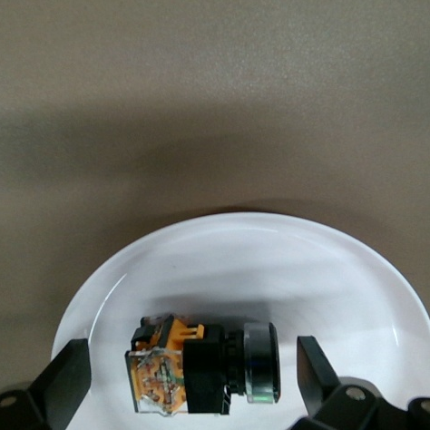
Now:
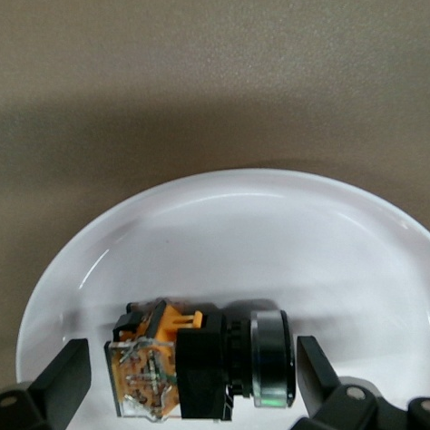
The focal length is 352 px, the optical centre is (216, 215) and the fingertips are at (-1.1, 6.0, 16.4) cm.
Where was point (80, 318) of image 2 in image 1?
[103, 330]
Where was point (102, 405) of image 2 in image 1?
[120, 403]
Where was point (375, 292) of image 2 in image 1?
[346, 305]
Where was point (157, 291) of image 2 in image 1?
[166, 306]
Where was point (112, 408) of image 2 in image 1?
[131, 405]
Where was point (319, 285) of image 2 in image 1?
[300, 300]
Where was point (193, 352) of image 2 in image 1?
[197, 359]
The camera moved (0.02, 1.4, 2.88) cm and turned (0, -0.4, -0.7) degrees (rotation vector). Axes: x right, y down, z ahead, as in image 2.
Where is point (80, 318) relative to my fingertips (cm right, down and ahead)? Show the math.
Match in image 1: (103, 330)
Lens distortion: small
Corrected for the turn = (103, 330) rotated by (0, 0.4, 0.7) degrees = (104, 328)
Disparity in x = 104 − 80 = 24 px
Pixels from centre = 104 − 216 = -112 px
Depth = (focal length × move right − pixels from centre × move ahead) ÷ disparity = (352 × 0.02 − (-112) × 2.88) ÷ 24 = (7.04 − (-322.56)) ÷ 24 = 329.6 ÷ 24 = 13.7 cm
Right of the camera = (x − centre x) × depth ÷ focal length = (80 − 216) × 13.7 ÷ 352 = -5.3 cm
Down from the camera = (y − centre y) × depth ÷ focal length = (318 − 215) × 13.7 ÷ 352 = 4.0 cm
Offset = (right, down, depth) − fingertips = (-5.3, 4.0, 13.7) − (-1.1, 6.0, 16.4) = (-4.2, -2.0, -2.7) cm
Between the fingers? no
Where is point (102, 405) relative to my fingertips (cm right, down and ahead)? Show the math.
Match in image 1: (120, 403)
Lens distortion: small
Corrected for the turn = (120, 403) rotated by (0, 0.4, 0.7) degrees = (120, 401)
Disparity in x = 120 − 102 = 18 px
Pixels from centre = 120 − 216 = -96 px
Depth = (focal length × move right − pixels from centre × move ahead) ÷ disparity = (352 × 0.02 − (-96) × 2.88) ÷ 18 = (7.04 − (-276.48)) ÷ 18 = 283.52 ÷ 18 = 15.8 cm
Right of the camera = (x − centre x) × depth ÷ focal length = (102 − 216) × 15.8 ÷ 352 = -5.1 cm
Down from the camera = (y − centre y) × depth ÷ focal length = (405 − 215) × 15.8 ÷ 352 = 8.5 cm
Offset = (right, down, depth) − fingertips = (-5.1, 8.5, 15.8) − (-1.1, 6.0, 16.4) = (-4.0, 2.5, -0.6) cm
Between the fingers? no
